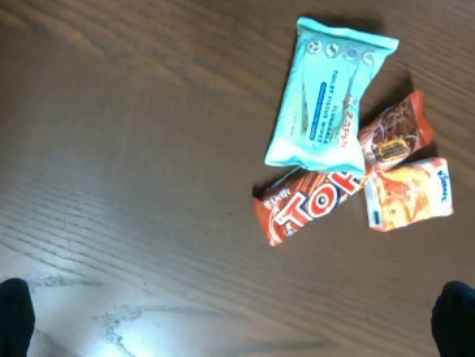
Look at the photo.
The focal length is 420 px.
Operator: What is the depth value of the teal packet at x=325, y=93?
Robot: 0.35 meters
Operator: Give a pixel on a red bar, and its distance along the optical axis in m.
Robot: x=312, y=203, 0.36 meters
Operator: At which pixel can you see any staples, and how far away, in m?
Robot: I don't see the staples anywhere in the frame.
